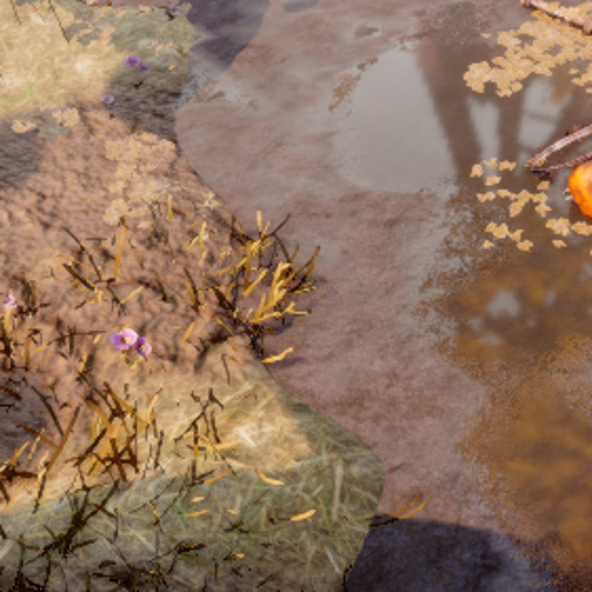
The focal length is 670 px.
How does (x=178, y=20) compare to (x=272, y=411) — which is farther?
(x=178, y=20)

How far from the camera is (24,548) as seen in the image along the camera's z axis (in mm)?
3776

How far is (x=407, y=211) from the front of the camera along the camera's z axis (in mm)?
6650

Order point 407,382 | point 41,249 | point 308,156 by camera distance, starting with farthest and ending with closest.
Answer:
point 308,156, point 41,249, point 407,382

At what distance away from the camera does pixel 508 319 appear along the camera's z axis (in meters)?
5.54

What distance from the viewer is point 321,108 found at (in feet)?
26.5

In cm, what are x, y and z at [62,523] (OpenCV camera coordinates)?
(-142, 141, 414)

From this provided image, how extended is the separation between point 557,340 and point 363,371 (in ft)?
5.27

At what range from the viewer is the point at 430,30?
8.96m

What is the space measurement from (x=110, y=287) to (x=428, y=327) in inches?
108

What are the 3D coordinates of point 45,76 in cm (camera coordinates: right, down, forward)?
(-297, -256, 898)

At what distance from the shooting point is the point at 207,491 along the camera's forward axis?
436cm

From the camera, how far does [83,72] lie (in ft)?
29.5

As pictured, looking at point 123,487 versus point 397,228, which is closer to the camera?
point 123,487

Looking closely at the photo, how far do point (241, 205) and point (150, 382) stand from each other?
7.79 feet

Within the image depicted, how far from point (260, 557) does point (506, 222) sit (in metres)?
3.92

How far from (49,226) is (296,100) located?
3.16 m

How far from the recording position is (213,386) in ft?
17.5

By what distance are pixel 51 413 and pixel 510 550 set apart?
11.0 ft

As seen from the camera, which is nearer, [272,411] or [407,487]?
[407,487]

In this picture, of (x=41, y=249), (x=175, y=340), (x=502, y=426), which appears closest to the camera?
(x=502, y=426)

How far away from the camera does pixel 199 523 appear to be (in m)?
4.21

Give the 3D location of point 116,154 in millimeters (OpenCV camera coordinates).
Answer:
(-1855, -1433, 7692)
